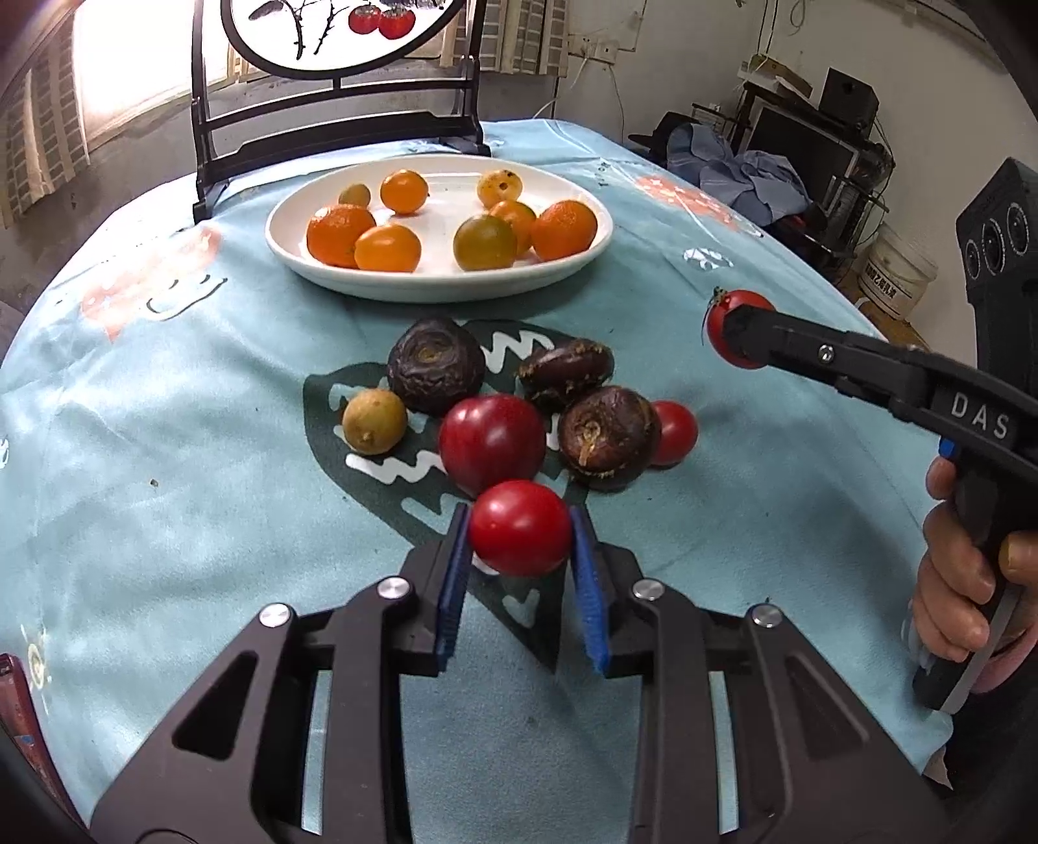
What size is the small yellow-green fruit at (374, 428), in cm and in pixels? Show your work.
True span: about 2.6 cm
Edge pixels: (370, 388), (378, 455)
Apparent span = sqrt((378 - 370)^2 + (455 - 388)^2) = 67 px
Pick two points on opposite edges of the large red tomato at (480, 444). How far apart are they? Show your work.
True span: about 3.9 cm
Edge pixels: (441, 458), (543, 423)
Apparent span = sqrt((543 - 441)^2 + (458 - 423)^2) = 108 px
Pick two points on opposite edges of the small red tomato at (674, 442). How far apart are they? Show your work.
True span: about 2.8 cm
Edge pixels: (673, 466), (676, 402)
Apparent span = sqrt((676 - 673)^2 + (466 - 402)^2) = 64 px
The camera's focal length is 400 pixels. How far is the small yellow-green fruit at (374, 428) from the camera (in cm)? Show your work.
Distance from the camera = focal length * true span / apparent span = 400 * 2.6 / 67 = 15.5 cm
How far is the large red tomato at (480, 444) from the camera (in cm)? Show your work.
Distance from the camera = focal length * true span / apparent span = 400 * 3.9 / 108 = 14.4 cm
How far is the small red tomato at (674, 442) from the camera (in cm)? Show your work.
Distance from the camera = focal length * true span / apparent span = 400 * 2.8 / 64 = 17.5 cm
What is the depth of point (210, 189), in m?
0.30
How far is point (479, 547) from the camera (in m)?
0.10
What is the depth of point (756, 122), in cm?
102.1
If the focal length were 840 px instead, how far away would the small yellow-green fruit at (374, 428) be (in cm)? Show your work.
Distance from the camera = focal length * true span / apparent span = 840 * 2.6 / 67 = 32.6 cm
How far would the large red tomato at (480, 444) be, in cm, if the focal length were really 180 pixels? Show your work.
Distance from the camera = focal length * true span / apparent span = 180 * 3.9 / 108 = 6.5 cm
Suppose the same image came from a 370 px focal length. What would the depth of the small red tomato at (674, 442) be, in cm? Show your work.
Distance from the camera = focal length * true span / apparent span = 370 * 2.8 / 64 = 16.2 cm
